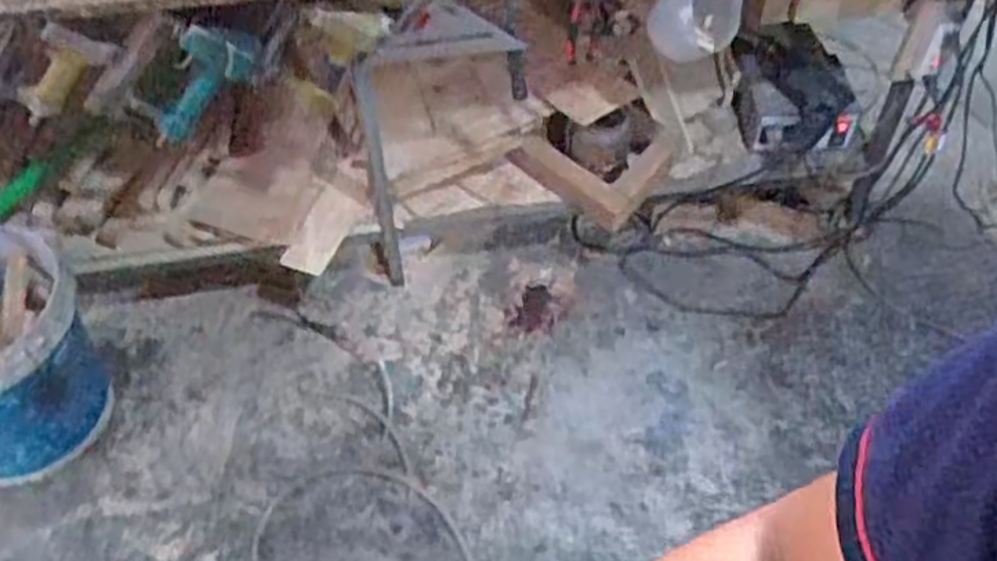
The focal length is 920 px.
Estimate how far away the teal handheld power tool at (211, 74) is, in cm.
129.2
